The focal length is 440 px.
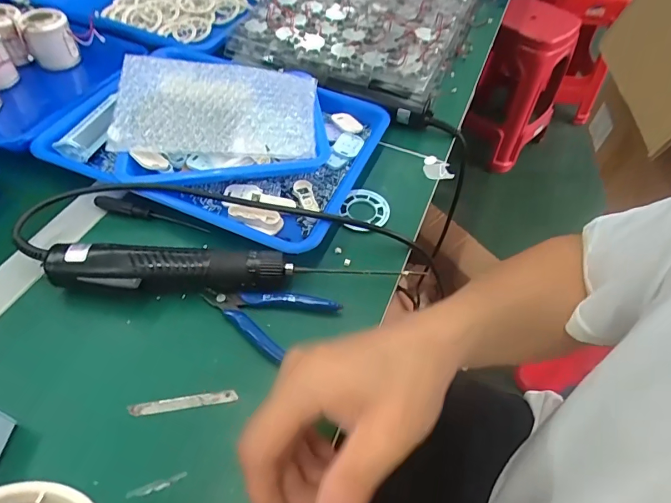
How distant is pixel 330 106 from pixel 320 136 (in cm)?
8.7

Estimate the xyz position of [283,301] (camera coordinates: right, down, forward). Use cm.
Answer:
(-4.6, 4.4, 38.3)

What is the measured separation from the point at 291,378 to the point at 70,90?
598mm

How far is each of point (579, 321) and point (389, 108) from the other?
1.079ft

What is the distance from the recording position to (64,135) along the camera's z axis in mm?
472

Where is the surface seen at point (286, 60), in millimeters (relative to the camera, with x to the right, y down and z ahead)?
(-68, -266, 609)

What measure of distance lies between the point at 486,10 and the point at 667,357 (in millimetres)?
601

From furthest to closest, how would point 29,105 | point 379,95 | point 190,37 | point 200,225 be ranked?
1. point 190,37
2. point 29,105
3. point 379,95
4. point 200,225

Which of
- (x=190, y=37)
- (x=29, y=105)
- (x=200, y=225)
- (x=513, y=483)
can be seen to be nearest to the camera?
(x=513, y=483)

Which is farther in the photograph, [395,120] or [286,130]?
[395,120]

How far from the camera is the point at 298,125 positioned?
480 mm

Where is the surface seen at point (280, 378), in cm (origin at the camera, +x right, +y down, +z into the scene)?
(-3.0, 7.0, 23.9)

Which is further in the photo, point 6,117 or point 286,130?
point 6,117

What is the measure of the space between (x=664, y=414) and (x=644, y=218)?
6.30 inches

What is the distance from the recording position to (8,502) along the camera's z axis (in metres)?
0.174

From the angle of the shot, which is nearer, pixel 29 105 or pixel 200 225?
pixel 200 225

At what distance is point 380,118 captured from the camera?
53.8 centimetres

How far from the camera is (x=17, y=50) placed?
564 mm

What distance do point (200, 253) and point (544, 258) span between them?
12.01 inches

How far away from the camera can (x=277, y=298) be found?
0.384m

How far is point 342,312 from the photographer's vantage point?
39.4cm

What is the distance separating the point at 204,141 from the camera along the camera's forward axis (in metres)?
0.458

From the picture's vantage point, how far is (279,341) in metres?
0.379
